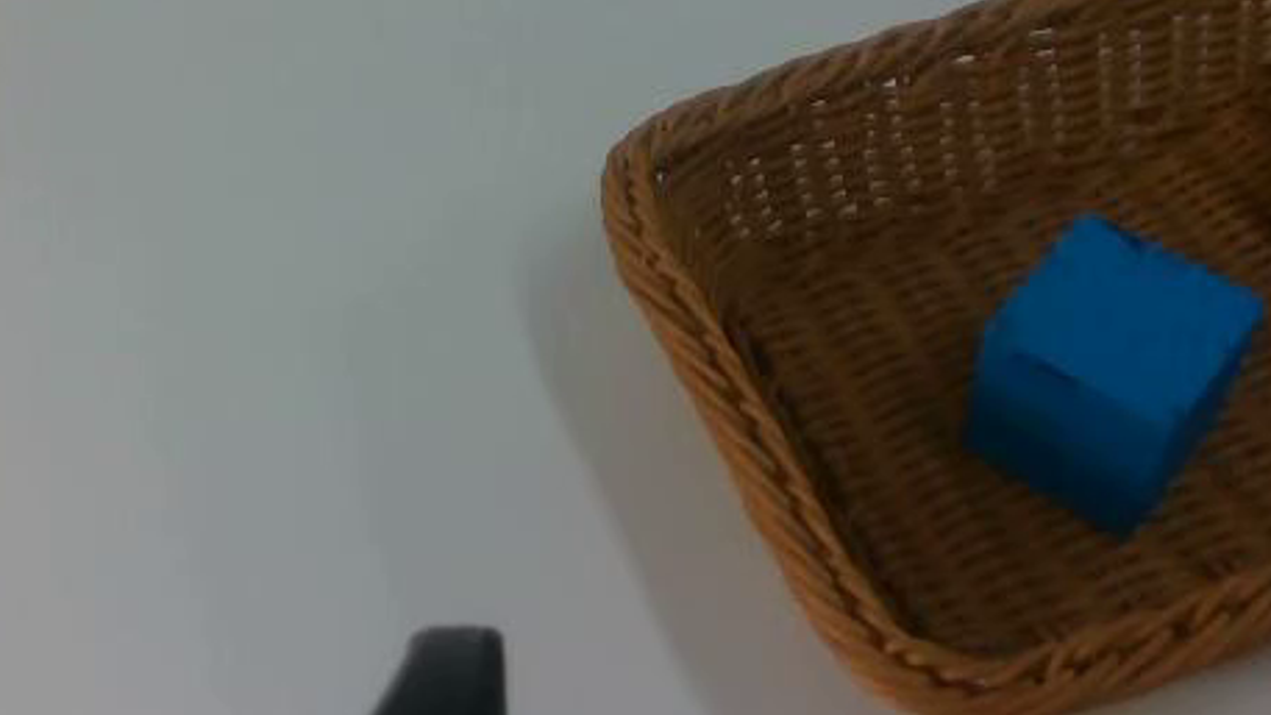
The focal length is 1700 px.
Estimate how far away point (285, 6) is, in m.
0.61
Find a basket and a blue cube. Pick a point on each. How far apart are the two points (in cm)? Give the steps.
Basket: at (827, 221), depth ~ 49.6 cm
Blue cube: at (1111, 354), depth ~ 41.2 cm
Offset in the image plane ~ 6.4 cm
Depth offset = 49.6 - 41.2 = 8.4 cm
Straight-line distance = sqrt(offset in the image plane**2 + depth offset**2) = sqrt(6.4**2 + 8.4**2) = 10.6 cm
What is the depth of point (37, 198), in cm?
55.4
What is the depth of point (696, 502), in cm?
46.3
